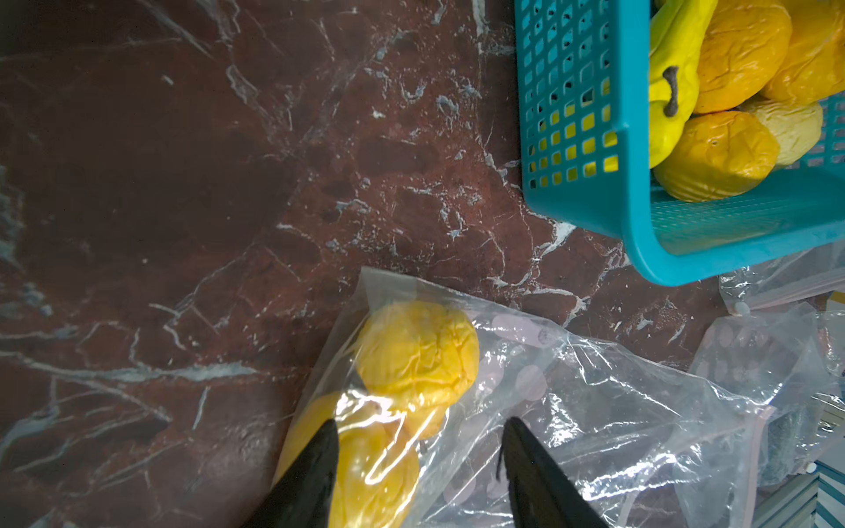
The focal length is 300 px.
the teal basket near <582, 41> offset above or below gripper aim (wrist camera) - 11.3 centimeters up.
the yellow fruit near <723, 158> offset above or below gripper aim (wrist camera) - 5.2 centimeters up.
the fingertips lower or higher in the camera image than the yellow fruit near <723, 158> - Lower.
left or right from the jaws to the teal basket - Right.
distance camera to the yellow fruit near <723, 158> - 22.6 centimeters.
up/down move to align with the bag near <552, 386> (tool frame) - 11.6 centimeters down.
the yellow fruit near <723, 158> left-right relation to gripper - Right.
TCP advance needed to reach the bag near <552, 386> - 11.9 centimeters.
